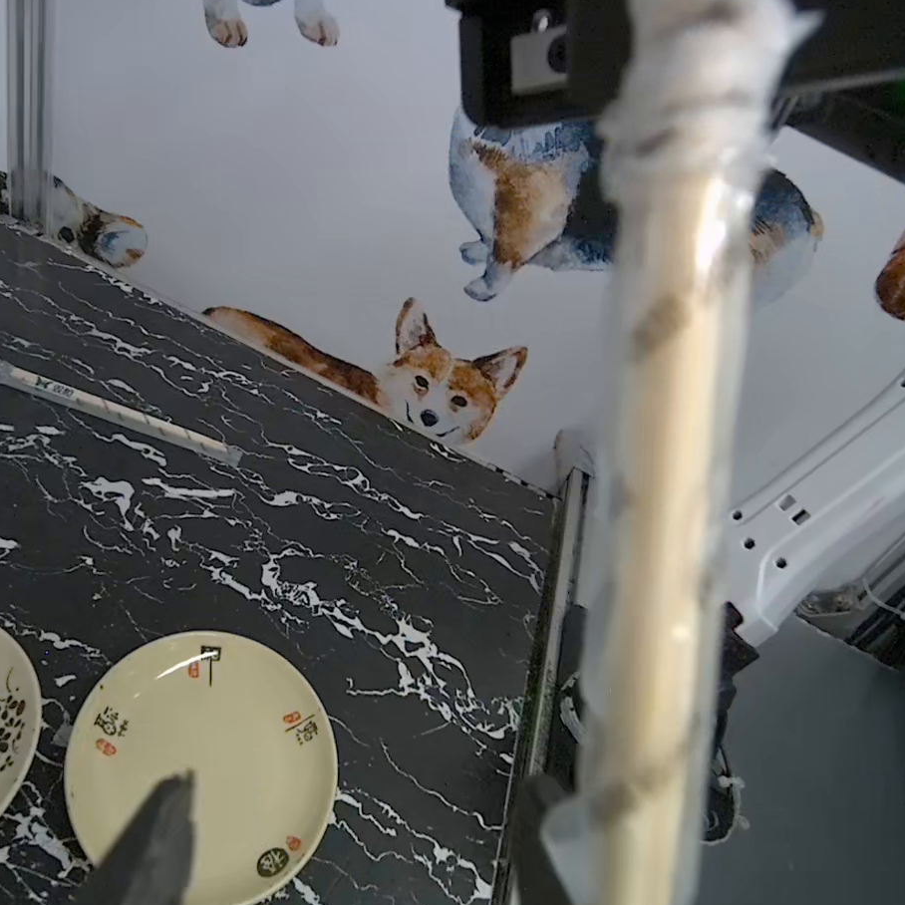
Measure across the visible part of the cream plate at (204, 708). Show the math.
Physical span ≈ 14.9 cm
Edge pixels: (85, 701), (322, 833)
Span in the image = √((322 − 85)² + (833 − 701)²) = 271 px
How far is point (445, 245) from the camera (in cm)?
68.2
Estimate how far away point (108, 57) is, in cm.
71.9
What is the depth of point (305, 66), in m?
0.65
